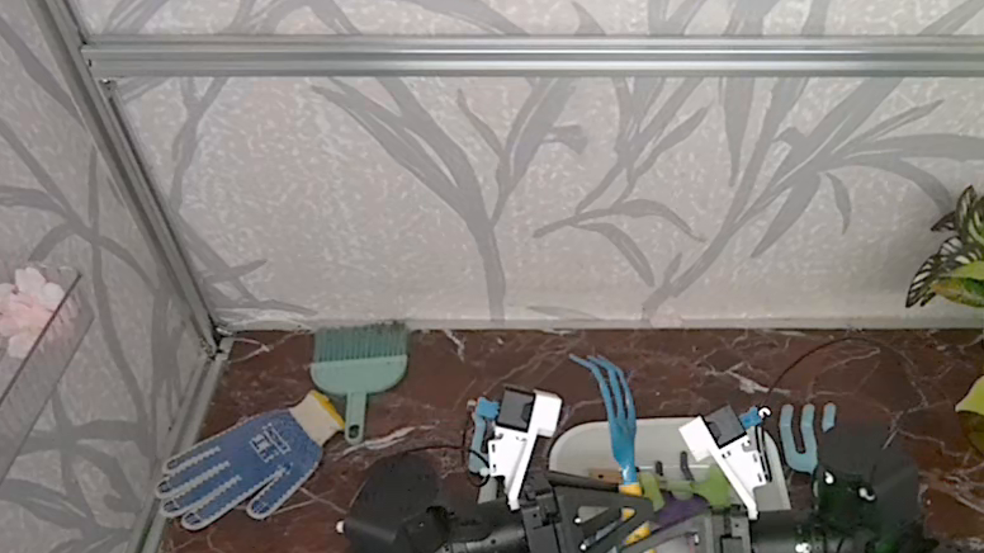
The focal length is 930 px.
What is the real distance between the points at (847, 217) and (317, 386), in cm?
69.0
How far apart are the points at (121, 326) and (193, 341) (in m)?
0.159
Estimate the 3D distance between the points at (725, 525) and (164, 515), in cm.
69.2
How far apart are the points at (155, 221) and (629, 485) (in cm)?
71.0
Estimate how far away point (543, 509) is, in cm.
70.7
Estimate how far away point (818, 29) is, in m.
0.966
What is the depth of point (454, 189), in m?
1.115
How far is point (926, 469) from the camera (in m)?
1.088
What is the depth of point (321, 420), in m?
1.126
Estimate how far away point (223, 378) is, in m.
1.185
